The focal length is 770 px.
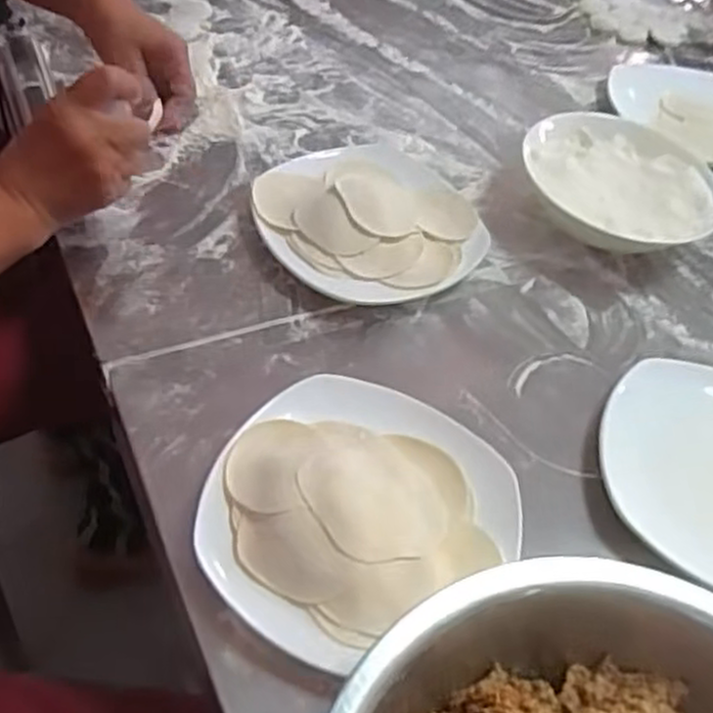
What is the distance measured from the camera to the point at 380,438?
499mm

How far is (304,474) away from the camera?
45.1cm

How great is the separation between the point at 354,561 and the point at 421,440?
0.104 meters

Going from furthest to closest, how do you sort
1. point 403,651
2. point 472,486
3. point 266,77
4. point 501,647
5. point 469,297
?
point 266,77 > point 469,297 > point 472,486 > point 501,647 > point 403,651

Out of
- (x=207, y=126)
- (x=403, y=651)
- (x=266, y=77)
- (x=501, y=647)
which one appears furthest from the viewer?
(x=266, y=77)

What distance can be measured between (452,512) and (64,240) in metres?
0.363

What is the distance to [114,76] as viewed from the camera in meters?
0.513

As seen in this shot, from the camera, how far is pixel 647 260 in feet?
2.196

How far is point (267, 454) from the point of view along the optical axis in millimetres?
471

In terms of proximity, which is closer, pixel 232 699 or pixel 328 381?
pixel 232 699

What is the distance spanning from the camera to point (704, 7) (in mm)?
1059

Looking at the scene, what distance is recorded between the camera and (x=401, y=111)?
0.770 meters

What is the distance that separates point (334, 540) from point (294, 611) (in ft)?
0.141

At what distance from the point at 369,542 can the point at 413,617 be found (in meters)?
0.075

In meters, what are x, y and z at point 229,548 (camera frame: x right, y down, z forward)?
(-0.072, 0.107, 0.435)

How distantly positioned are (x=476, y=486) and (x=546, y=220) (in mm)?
303

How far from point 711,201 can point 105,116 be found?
0.487 m

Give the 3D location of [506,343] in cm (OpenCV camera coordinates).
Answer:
(11.2, -1.0, 58.9)

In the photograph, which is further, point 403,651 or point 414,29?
point 414,29

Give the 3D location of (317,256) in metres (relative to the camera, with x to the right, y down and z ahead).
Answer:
(-0.031, -0.077, 0.592)

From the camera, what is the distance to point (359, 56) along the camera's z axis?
83.9cm

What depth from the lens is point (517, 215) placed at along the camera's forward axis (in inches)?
27.30
